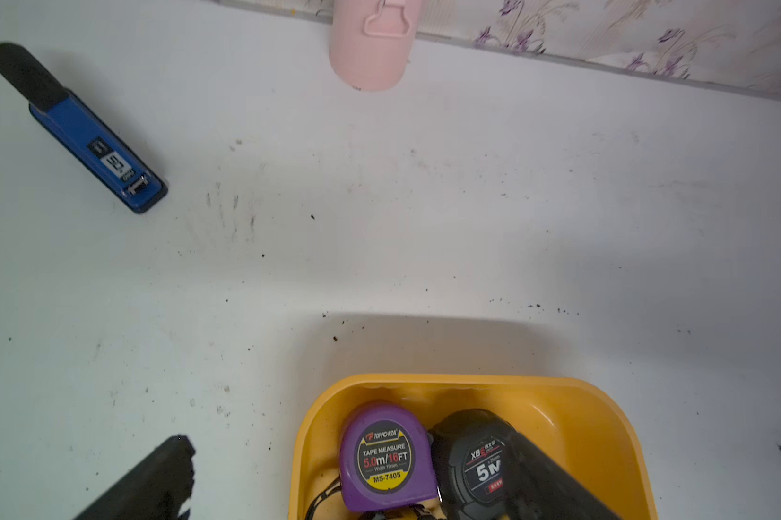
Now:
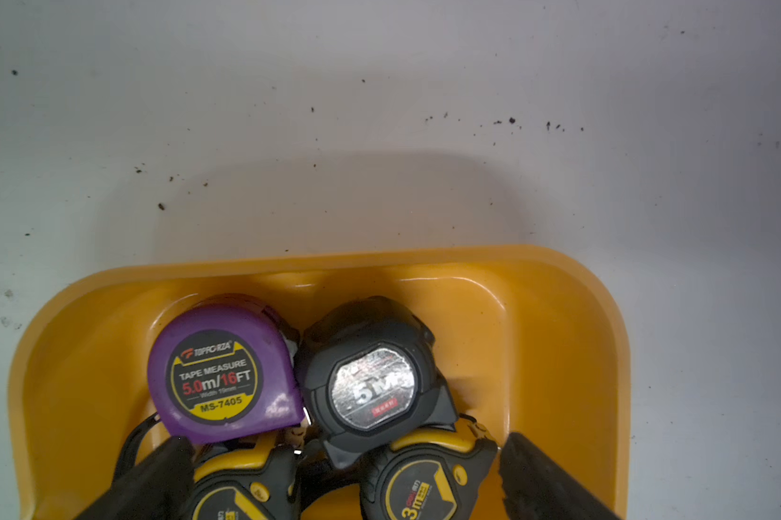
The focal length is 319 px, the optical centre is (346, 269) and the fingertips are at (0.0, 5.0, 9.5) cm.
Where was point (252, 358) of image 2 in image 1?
[409, 443]
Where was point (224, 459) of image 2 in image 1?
out of view
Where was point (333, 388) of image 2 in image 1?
[465, 467]
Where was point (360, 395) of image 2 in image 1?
[481, 473]
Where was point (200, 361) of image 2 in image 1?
[377, 442]
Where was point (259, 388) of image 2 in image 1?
[412, 467]
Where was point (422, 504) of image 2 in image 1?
out of view
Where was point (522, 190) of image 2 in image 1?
[550, 346]
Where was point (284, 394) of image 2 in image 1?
[426, 472]
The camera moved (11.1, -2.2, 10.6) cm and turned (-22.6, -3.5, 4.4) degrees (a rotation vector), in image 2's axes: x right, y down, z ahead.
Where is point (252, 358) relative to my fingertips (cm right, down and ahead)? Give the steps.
Same point in image 1: (409, 443)
Lens distortion: small
With the camera's turn undone = (409, 443) rotated by (22.6, 3.5, -4.4) degrees = (428, 299)
Shift in x = 428 - 252 = 176 px
Pixels from centre = 428 - 346 = 82 px
Depth = (focal length * move right - pixels from centre * move ahead) / shift = (319 * 11.1 - 82 * 10.6) / 176 = (3540.9 - 869.2) / 176 = 2671.7 / 176 = 15.2 cm
Right of the camera: about -4.5 cm
Down from the camera: about 4.0 cm
Offset = (right, down, depth) - fingertips = (-4.5, 4.0, 15.2) - (0.0, 5.0, 9.5) = (-4.5, -1.0, 5.7) cm
Between the fingers? no
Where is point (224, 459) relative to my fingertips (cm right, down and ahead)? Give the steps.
Same point in image 1: out of view, so can't triangulate
Estimated depth: about 15.5 cm
Right of the camera: about -6.0 cm
Down from the camera: about 8.6 cm
Offset = (right, down, depth) - fingertips = (-6.0, 8.6, 15.5) - (0.0, 5.0, 9.5) = (-6.0, 3.6, 6.0) cm
Between the fingers? no
